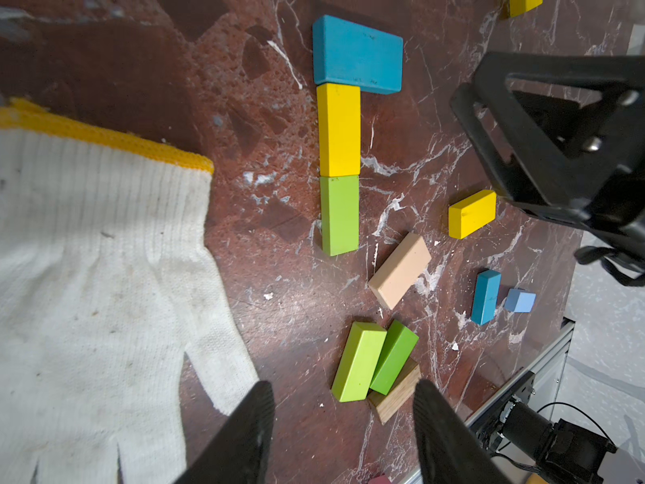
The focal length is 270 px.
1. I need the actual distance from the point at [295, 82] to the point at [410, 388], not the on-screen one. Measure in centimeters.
27.3 cm
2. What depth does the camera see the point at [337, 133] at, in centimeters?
16.7 cm
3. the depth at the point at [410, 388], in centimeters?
27.0 cm
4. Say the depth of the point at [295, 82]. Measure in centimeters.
16.0 cm
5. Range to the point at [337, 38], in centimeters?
15.1 cm
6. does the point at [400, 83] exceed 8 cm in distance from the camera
yep
